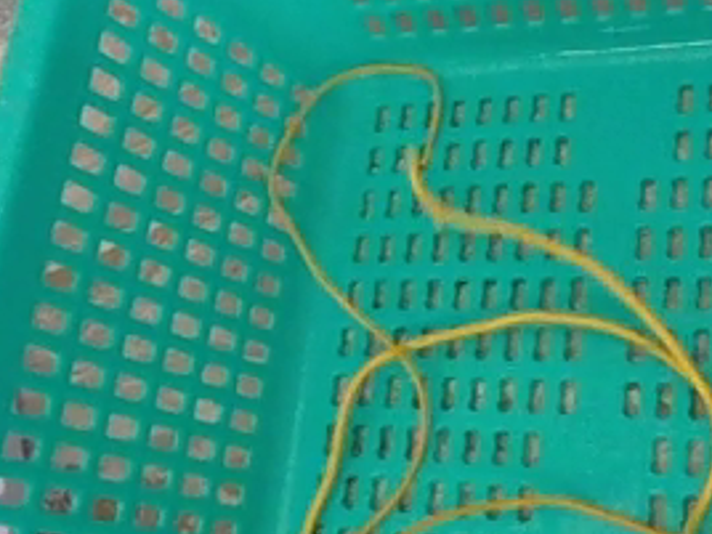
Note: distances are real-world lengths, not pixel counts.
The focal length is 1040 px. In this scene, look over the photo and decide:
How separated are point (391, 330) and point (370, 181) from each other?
0.052 metres

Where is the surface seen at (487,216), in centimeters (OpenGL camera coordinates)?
(4.0, 1.5, -31.2)

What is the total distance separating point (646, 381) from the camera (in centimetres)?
27.2

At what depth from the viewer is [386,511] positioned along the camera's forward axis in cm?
29.1

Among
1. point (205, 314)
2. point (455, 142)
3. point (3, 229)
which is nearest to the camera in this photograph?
point (3, 229)

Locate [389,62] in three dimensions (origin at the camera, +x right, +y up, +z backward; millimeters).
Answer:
(12, 66, -344)

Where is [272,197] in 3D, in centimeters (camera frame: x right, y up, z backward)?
(-2.4, 2.0, -31.9)

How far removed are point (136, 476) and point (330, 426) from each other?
0.200ft

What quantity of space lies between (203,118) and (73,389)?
0.287ft

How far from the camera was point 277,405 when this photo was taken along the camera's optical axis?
315 mm

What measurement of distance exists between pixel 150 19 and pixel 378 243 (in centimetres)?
9.2

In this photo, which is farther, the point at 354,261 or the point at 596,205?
the point at 354,261

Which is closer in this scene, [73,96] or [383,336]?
[73,96]

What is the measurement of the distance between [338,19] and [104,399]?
0.140 metres

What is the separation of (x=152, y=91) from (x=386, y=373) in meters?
0.102

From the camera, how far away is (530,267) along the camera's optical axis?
300mm

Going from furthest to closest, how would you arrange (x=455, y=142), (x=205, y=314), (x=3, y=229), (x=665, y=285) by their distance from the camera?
1. (x=455, y=142)
2. (x=205, y=314)
3. (x=665, y=285)
4. (x=3, y=229)

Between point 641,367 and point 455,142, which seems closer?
point 641,367

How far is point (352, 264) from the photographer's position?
0.328 metres

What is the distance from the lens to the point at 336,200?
1.113ft

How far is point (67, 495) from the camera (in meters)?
0.264

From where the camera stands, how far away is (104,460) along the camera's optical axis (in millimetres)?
273

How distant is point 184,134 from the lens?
0.998ft
